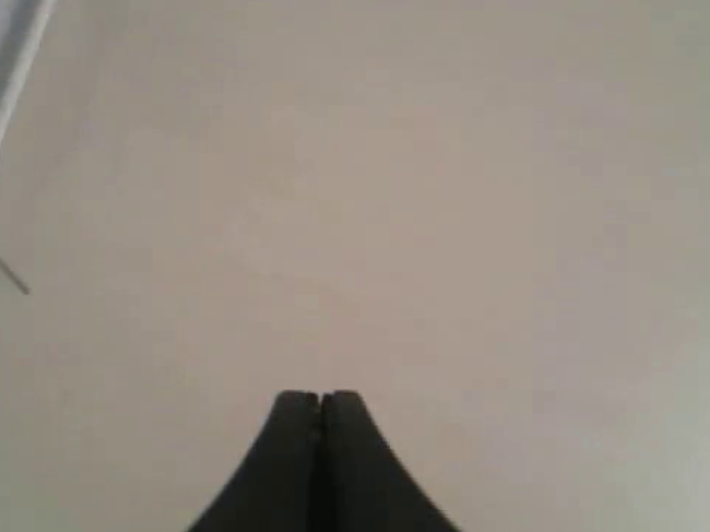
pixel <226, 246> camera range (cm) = 36.8
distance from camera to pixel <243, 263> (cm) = 36.9
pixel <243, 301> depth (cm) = 36.7
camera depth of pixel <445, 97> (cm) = 39.9
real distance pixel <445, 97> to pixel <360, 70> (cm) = 4.8
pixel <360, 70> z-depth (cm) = 39.3
